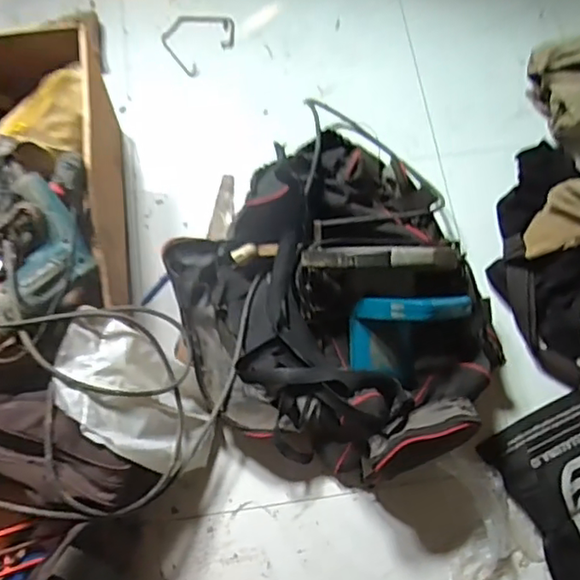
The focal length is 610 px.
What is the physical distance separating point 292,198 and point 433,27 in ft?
1.92

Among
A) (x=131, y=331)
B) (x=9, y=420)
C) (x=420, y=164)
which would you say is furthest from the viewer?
(x=420, y=164)

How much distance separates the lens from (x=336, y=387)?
2.877ft

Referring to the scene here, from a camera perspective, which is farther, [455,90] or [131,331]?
[455,90]

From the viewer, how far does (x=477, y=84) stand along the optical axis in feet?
4.02

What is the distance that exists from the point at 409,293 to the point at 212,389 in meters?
0.34

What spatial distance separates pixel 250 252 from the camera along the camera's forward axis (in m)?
1.00

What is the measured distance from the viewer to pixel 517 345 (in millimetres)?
1056

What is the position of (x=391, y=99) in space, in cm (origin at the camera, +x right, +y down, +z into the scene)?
(20.2, -37.8, 120.1)

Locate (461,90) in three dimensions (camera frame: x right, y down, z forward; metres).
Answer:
(0.350, -0.406, 1.234)

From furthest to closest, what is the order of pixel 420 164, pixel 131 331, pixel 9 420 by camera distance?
pixel 420 164, pixel 131 331, pixel 9 420

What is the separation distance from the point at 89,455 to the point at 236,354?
0.28 m

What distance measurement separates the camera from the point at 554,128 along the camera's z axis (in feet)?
3.84

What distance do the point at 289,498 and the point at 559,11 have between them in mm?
1114

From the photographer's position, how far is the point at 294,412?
943 millimetres

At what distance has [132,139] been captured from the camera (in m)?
1.17

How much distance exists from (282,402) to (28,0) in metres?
0.98

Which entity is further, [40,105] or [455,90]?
[455,90]

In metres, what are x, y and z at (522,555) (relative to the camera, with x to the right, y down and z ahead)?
(0.362, 0.414, 0.944)

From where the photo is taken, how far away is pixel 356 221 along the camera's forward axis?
1.01 metres

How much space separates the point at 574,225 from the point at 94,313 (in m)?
0.79

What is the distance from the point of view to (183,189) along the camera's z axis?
114.9 cm
